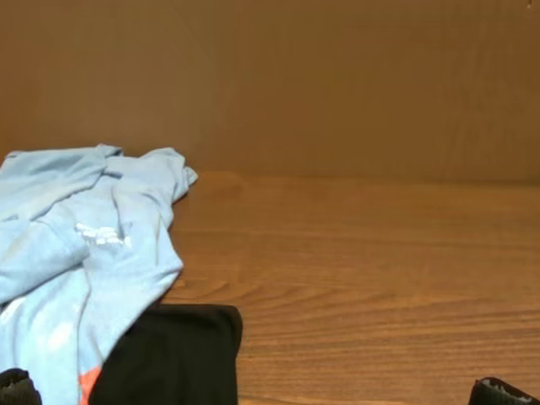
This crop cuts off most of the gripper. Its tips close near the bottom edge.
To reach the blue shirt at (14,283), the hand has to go left.
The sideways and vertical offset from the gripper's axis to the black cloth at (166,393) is 5.3 centimeters to the left and 13.7 centimeters down.
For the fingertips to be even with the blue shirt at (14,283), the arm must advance 19.6 centimeters.
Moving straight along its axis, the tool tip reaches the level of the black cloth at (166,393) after 13.6 centimeters.
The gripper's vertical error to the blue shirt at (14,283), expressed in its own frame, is 9.7 centimeters down.
